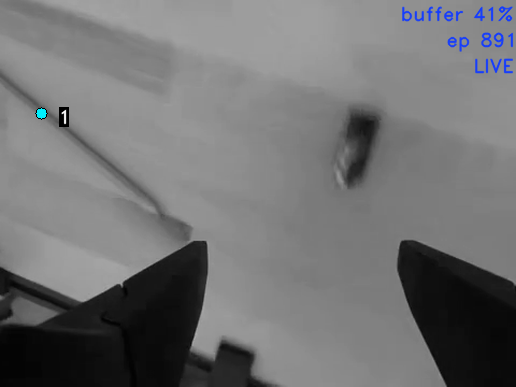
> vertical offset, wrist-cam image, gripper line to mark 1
3.0 cm up.
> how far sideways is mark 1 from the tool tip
14.2 cm left.
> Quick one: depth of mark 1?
19.9 cm.
